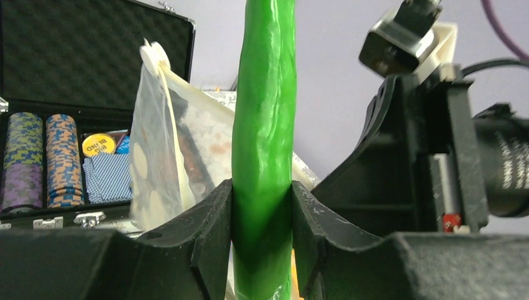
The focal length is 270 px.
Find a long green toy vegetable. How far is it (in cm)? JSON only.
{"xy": [267, 87], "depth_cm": 12.1}
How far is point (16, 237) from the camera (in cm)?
3.4
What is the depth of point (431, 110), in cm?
14.5
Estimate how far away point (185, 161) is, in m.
0.178
